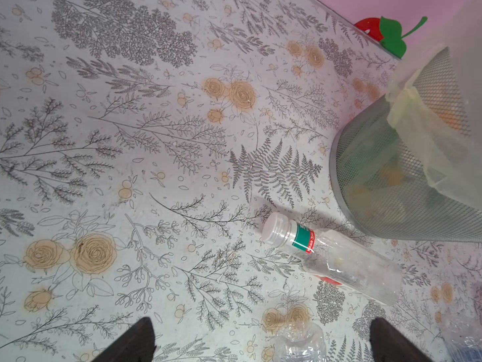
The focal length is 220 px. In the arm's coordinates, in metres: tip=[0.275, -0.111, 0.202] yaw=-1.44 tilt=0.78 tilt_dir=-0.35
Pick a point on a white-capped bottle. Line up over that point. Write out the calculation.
White-capped bottle: pixel (333, 256)
Where the gripper would land: (199, 277)
Offset right in the picture ~ 0.152 m
Offset up in the picture ~ 0.021 m
Picture right, in the arm's axes = (cos(yaw), sin(yaw)) = (cos(-1.44), sin(-1.44)) = (0.130, -0.991)
Picture up, in the arm's axes = (-sin(yaw), cos(yaw)) = (0.991, 0.130)
Move = offset right * picture right + offset up * picture up = 0.152 * (0.130, -0.991) + 0.021 * (0.991, 0.130) = (0.041, -0.148) m
Target = tip + move = (0.275, -0.111) + (0.041, -0.148) = (0.316, -0.259) m
Distance to move = sqrt(0.041**2 + (-0.148)**2) = 0.154 m
Lined up before the move (within 0.02 m)? 0.154 >= 0.02, so no
